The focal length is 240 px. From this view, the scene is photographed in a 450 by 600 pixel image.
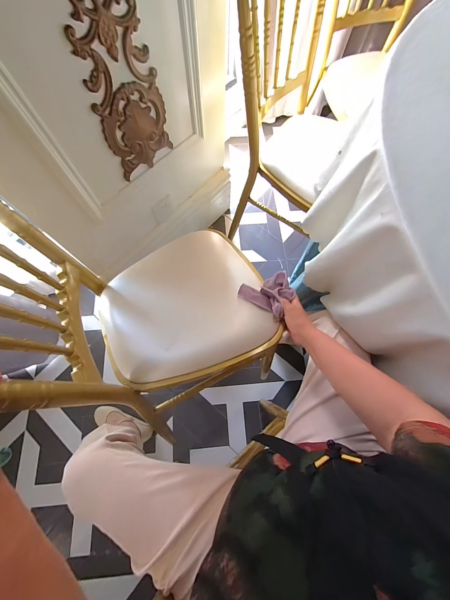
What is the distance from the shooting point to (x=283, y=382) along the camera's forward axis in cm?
97.2

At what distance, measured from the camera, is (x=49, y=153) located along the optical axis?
1.593 feet

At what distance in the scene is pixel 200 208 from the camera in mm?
1046

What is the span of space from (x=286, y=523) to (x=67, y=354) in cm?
39.3

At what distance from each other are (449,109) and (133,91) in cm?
65.1

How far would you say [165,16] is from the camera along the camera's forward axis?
0.573 metres

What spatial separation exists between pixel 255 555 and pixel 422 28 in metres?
0.998

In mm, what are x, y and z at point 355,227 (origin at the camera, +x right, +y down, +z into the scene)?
(242, -134, 435)

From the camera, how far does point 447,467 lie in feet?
0.648

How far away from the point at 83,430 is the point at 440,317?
1.152 metres

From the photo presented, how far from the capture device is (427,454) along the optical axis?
0.213m

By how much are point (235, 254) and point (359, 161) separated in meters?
0.329

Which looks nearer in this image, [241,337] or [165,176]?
[241,337]

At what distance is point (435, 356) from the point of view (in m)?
0.342

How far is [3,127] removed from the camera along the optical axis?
42.4 centimetres

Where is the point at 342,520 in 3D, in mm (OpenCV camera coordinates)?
(101, 190, 202)

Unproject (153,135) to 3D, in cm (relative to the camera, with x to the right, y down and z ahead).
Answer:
(-19.5, -44.9, 64.5)

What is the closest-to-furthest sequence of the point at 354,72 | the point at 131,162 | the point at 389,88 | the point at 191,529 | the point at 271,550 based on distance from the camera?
the point at 271,550 < the point at 191,529 < the point at 389,88 < the point at 131,162 < the point at 354,72

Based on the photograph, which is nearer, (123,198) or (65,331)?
(65,331)

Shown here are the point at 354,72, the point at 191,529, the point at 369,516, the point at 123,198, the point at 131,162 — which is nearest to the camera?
the point at 369,516

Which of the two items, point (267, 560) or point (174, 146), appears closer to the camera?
point (267, 560)

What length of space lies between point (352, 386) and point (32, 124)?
73.3 cm

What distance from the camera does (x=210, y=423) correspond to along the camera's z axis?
36.76 inches
